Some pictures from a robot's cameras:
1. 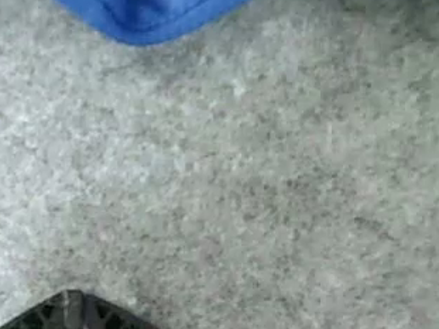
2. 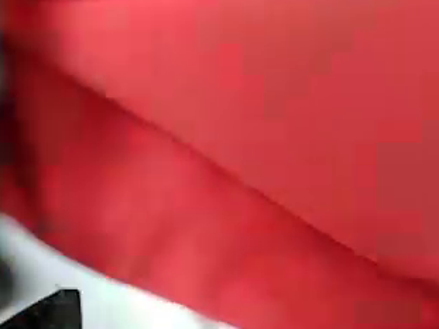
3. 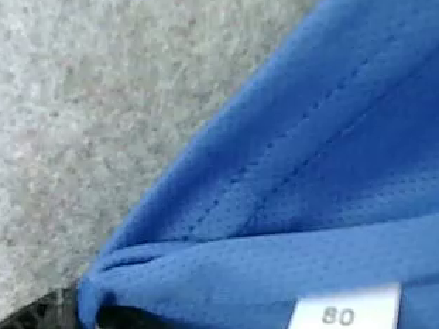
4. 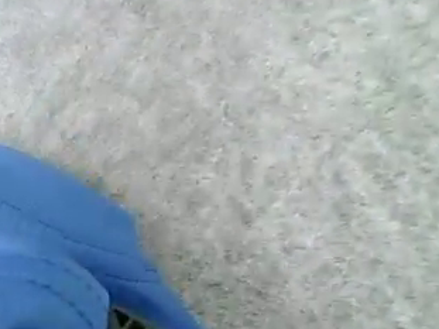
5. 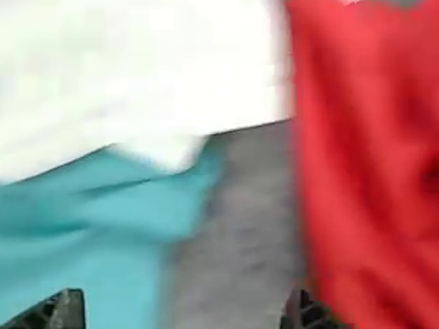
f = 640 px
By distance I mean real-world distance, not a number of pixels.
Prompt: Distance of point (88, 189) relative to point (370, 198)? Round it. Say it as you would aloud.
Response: Four inches.

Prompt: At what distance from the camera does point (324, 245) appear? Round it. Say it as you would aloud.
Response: Eight inches.

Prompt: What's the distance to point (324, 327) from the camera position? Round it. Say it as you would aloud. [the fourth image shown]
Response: Eight inches.

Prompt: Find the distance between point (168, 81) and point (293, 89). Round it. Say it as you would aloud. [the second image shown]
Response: One inch.

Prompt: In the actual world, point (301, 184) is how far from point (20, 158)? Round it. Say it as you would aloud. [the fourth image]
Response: Four inches.

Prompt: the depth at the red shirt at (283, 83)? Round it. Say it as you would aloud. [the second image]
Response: Five inches.

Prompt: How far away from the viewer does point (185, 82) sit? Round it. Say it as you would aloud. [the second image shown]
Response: Five inches.

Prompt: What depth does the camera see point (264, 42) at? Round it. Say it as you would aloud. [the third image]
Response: Four inches.

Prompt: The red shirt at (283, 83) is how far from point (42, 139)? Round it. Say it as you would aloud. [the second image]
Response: Two inches.

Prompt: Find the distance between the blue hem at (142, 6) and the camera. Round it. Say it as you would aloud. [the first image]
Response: Four inches.

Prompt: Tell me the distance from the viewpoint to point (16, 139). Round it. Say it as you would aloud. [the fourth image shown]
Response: Eight inches.

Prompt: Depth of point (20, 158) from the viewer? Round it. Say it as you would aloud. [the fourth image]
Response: Seven inches.

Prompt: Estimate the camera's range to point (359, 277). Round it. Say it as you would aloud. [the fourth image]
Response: Eight inches.

